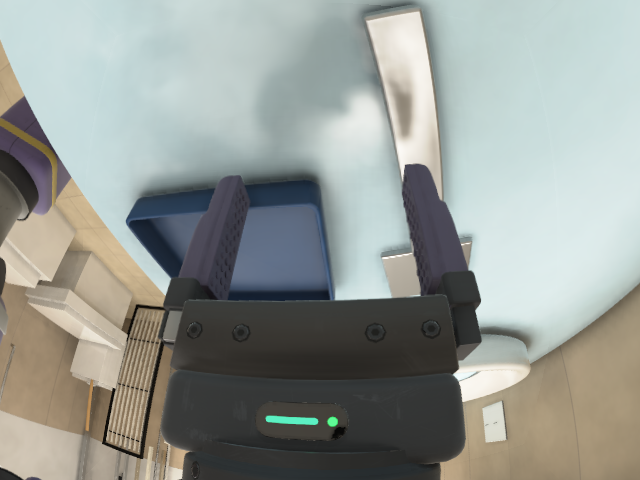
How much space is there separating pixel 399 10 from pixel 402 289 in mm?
215

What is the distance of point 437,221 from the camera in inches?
3.76

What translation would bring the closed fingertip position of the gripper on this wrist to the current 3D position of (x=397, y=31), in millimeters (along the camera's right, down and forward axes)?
(29, -55, -34)

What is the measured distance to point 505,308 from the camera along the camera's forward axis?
304mm

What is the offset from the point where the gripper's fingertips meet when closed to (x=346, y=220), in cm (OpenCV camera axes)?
(1.6, 1.2, 6.8)

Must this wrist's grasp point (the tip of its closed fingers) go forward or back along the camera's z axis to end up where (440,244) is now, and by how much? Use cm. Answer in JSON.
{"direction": "back", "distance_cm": 3.8}

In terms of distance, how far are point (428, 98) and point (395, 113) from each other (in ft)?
0.05

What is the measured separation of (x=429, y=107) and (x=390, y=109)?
1.8 cm

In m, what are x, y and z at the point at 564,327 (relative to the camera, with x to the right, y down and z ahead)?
(0.413, 0.148, 0.378)

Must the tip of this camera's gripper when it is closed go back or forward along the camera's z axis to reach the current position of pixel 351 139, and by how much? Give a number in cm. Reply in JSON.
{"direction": "forward", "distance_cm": 2.0}

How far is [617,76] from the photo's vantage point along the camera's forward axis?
0.296ft

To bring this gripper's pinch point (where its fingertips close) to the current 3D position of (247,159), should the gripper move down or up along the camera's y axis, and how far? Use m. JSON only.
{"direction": "up", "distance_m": 0.020}

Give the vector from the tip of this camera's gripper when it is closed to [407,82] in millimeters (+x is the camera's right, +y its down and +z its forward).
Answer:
(36, -41, -16)

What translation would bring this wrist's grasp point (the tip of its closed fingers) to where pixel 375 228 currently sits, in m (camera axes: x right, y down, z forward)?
(0.036, 0.017, 0.073)

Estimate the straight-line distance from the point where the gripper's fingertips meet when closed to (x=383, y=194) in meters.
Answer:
0.06

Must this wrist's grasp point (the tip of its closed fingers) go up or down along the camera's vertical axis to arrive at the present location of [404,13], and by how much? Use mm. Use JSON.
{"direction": "up", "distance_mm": 60}

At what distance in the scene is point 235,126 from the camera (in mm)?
142

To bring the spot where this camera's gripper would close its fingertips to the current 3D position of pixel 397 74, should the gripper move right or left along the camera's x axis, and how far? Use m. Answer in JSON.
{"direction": "right", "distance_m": 0.031}

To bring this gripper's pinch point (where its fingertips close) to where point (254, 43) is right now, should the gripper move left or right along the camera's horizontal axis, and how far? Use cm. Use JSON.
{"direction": "left", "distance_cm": 2.9}

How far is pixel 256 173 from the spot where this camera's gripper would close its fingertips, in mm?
56
